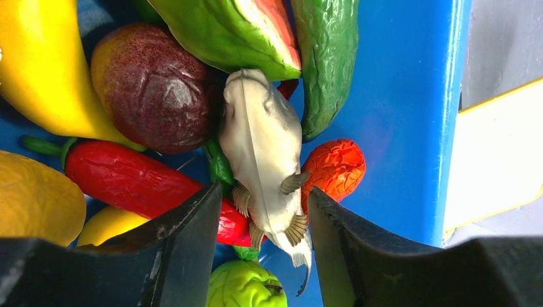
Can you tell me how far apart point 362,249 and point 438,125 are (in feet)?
0.314

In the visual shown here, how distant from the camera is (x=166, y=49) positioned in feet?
0.362

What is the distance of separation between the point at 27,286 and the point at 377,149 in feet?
0.532

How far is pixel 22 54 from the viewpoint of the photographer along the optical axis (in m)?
0.095

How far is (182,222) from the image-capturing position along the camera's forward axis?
0.302 feet

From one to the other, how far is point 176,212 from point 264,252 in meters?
0.181

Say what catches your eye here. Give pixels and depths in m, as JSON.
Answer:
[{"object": "fish", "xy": [262, 147], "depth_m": 0.121}]

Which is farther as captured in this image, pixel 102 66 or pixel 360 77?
pixel 360 77

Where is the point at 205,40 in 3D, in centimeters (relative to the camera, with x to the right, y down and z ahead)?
(-2.3, -4.4, 10.4)

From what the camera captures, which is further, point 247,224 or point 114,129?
point 247,224

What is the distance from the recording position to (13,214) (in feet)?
0.296

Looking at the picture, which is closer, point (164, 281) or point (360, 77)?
point (164, 281)

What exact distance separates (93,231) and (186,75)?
0.097 metres

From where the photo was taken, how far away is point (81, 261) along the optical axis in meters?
0.043

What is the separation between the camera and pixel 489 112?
1.123 ft

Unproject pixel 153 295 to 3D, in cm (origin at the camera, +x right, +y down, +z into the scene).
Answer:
(-2.7, 3.3, 6.5)

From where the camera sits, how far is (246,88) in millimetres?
109

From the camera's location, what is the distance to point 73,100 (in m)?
0.112
